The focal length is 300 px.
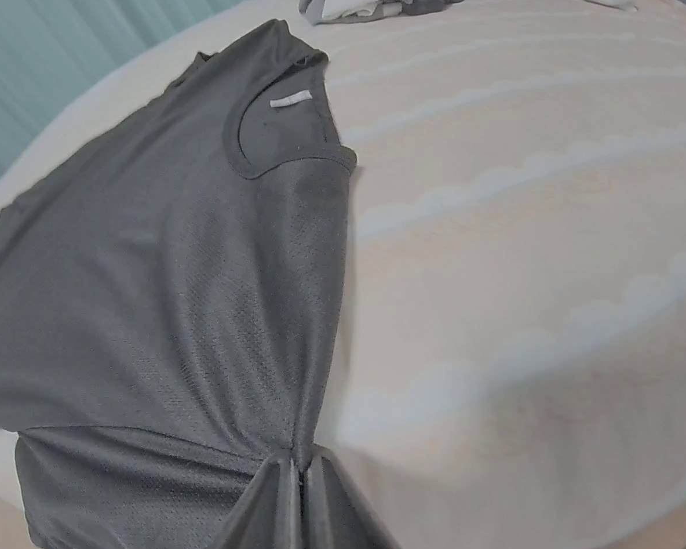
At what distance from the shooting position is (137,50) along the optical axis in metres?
1.11

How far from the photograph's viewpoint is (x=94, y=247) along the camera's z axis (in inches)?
6.61

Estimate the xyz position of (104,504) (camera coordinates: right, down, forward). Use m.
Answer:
(-0.100, 0.100, 0.082)

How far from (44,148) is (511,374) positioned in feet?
3.32

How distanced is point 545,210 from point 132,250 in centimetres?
22.0

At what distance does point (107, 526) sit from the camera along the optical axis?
7.8cm

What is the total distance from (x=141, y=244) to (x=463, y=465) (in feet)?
0.64

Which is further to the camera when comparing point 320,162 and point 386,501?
point 320,162

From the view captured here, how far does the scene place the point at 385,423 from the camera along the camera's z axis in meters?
0.09

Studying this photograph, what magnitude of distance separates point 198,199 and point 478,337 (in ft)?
0.52

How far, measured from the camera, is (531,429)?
8.2 centimetres

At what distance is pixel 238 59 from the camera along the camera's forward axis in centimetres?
26.1

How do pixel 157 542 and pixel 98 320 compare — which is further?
pixel 98 320

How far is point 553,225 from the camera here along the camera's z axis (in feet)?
0.38

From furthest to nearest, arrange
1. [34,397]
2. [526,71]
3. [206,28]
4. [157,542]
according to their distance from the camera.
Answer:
[206,28], [526,71], [34,397], [157,542]

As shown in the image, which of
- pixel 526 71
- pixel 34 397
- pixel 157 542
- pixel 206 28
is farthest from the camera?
pixel 206 28

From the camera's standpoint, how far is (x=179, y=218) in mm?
155

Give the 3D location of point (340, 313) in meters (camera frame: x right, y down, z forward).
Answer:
(-0.001, 0.015, 0.113)

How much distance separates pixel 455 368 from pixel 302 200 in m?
0.09

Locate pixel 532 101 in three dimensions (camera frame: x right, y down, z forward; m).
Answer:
(0.123, -0.109, 0.165)

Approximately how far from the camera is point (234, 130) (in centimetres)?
19.5

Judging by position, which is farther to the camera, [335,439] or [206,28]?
[206,28]

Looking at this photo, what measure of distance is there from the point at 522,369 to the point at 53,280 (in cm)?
28.5
